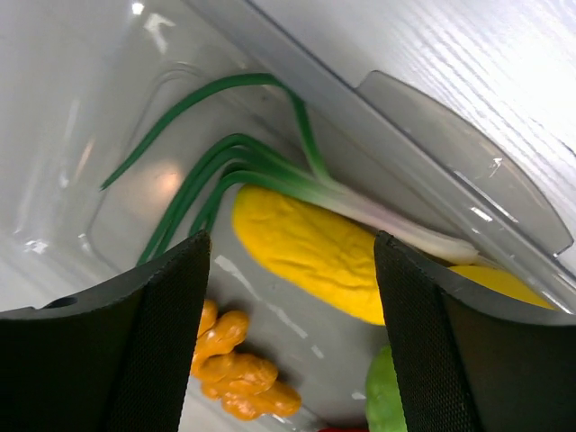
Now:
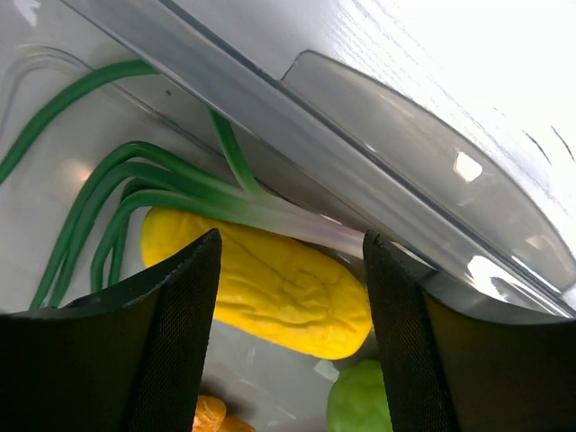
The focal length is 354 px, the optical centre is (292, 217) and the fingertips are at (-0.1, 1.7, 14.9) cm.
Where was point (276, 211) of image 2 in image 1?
[340, 195]
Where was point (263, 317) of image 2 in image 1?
[322, 277]
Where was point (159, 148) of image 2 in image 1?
[255, 139]
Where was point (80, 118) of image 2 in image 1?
[198, 115]
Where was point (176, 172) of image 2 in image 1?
[266, 158]
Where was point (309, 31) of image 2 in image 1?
[378, 55]
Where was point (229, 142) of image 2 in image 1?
[307, 136]
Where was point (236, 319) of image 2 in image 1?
[300, 277]
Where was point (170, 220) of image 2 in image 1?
[258, 196]
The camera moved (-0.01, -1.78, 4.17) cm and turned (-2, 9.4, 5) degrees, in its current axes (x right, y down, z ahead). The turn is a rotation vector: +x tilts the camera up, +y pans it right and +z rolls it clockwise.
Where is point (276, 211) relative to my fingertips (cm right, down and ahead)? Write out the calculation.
Match in image 1: (340, 195)
Lens distortion: small
Corrected for the turn = (340, 195) rotated by (2, -9.4, -5) degrees = (279, 181)
Parallax in y = 181 - 211 = -30 px
Pixels from centre = 181 - 217 = -36 px
Depth = (focal length · move down - pixels from centre · move ahead) / parallax = (354 · (-1.78) - (-36) · 4.17) / (-30) = (-630.12 - (-150.12)) / (-30) = -480 / (-30) = 16.0 cm
Right of the camera = (x - centre x) · depth / focal length = (276 - 292) · 16.0 / 354 = -0.7 cm
Down from the camera = (y - centre y) · depth / focal length = (211 - 217) · 16.0 / 354 = -0.3 cm
From the fingertips = (right, down, depth) - fingertips = (-0.7, -0.3, 16.0) - (-0.1, 1.7, 14.9) = (-0.6, -2.0, 1.1) cm
Is that point where the fingertips would close? no
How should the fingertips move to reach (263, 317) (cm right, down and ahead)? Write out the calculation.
Match in image 1: (322, 277)
Lens distortion: small
Corrected for the turn = (322, 277) rotated by (2, -9.4, -5) degrees = (268, 264)
Parallax in y = 264 - 317 = -53 px
Pixels from centre = 264 - 217 = 47 px
Depth = (focal length · move down - pixels from centre · move ahead) / parallax = (354 · (-1.78) - 47 · 4.17) / (-53) = (-630.12 - 195.99) / (-53) = -826.11 / (-53) = 15.6 cm
Right of the camera = (x - centre x) · depth / focal length = (263 - 292) · 15.6 / 354 = -1.3 cm
Down from the camera = (y - centre y) · depth / focal length = (317 - 217) · 15.6 / 354 = 4.4 cm
From the fingertips = (right, down, depth) - fingertips = (-1.3, 4.4, 15.6) - (-0.1, 1.7, 14.9) = (-1.2, 2.7, 0.7) cm
Is that point where the fingertips would close? no
